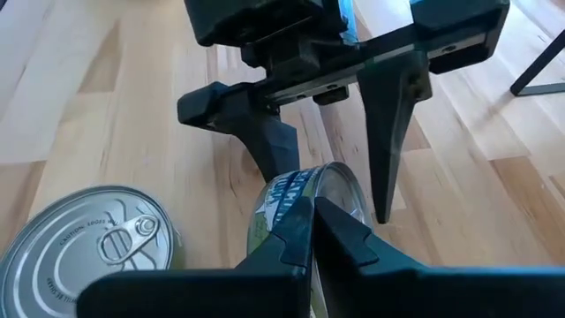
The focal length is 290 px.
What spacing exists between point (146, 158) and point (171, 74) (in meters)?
0.10

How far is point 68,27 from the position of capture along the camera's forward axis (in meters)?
0.31

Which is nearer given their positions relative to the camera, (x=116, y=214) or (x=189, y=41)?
(x=116, y=214)

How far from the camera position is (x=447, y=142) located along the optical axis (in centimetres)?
25.2

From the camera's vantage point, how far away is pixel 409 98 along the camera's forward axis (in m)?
0.15

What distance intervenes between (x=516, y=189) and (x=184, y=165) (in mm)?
266

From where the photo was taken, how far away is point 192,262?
0.18 metres

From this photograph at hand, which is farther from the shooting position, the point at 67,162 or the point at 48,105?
the point at 48,105

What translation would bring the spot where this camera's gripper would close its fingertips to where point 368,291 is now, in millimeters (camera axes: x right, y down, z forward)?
(4, 6, -56)

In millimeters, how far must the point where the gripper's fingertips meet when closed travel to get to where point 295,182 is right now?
21

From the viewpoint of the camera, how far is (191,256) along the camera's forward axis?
0.19m

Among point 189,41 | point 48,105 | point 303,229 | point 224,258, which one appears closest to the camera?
point 303,229

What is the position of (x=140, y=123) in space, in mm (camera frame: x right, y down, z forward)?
(-125, -31, 241)

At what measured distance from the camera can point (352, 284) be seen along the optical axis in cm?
6.2

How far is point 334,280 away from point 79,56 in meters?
0.33

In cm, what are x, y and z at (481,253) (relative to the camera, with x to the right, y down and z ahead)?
(13.5, 6.6, 19.9)

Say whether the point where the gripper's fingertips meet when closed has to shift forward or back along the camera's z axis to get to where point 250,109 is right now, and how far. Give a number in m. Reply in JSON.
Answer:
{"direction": "forward", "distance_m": 0.056}

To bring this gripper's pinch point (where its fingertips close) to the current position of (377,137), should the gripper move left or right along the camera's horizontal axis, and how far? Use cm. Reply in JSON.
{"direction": "right", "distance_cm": 3.3}

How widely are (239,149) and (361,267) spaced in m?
0.19

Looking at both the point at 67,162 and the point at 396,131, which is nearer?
the point at 396,131

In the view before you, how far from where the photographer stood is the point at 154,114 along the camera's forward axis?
0.810ft

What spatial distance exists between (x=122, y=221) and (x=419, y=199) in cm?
20.4

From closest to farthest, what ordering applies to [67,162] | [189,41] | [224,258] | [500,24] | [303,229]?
[303,229], [500,24], [224,258], [67,162], [189,41]

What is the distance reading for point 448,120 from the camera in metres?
0.27

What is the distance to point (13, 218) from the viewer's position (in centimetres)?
19.2

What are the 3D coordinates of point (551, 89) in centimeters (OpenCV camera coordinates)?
(27.4, -7.3, 29.7)

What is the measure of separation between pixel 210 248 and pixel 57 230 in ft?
0.28
